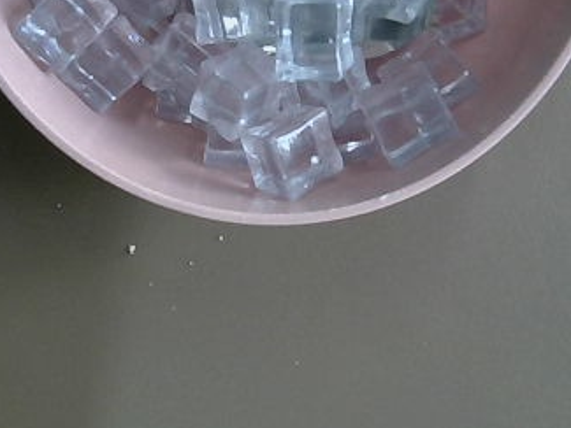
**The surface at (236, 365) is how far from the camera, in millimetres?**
347 millimetres

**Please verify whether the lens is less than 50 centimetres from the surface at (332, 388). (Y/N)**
Y

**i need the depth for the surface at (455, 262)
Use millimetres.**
347 millimetres

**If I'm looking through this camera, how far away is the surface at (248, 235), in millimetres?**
341 millimetres

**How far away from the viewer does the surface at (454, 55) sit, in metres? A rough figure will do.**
0.29 metres

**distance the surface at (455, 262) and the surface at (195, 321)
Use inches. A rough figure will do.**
4 inches

